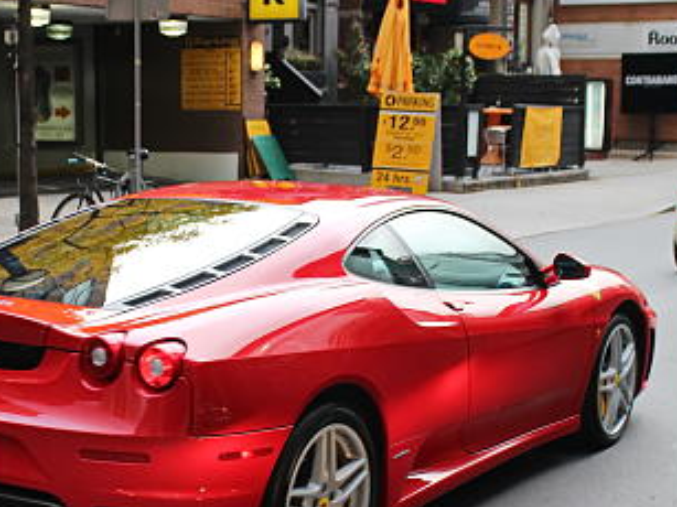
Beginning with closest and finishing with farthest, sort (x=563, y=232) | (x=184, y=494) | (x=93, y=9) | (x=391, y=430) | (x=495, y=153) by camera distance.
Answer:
(x=184, y=494) → (x=391, y=430) → (x=563, y=232) → (x=93, y=9) → (x=495, y=153)

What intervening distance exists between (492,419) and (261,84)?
2056 cm

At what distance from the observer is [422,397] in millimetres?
5419

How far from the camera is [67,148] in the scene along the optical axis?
2725 cm

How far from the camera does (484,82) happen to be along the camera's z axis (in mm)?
32595

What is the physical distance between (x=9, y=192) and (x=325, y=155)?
606 centimetres

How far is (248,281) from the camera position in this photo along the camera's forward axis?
4980 mm

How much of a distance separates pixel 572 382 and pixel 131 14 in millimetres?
8370

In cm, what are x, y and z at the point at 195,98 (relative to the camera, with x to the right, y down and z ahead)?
(-266, -288, 2622)

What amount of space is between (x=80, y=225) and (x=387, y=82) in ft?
60.4

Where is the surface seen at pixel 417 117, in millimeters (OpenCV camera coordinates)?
(1175, -2015, 21321)

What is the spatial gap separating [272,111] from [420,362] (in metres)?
21.6

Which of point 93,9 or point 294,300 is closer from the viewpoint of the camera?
point 294,300

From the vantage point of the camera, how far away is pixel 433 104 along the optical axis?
70.0 ft

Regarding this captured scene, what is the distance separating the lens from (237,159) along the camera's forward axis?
84.8 feet

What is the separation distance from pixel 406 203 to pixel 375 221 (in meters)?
0.37

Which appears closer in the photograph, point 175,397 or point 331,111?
point 175,397

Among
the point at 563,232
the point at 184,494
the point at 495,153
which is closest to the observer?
the point at 184,494

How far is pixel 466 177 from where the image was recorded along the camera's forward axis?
2553cm

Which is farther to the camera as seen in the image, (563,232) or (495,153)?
(495,153)

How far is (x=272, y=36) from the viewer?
29558 mm

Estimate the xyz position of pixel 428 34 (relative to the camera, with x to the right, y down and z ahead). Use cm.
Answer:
(226, -552, 3620)

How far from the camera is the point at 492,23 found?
41027 millimetres
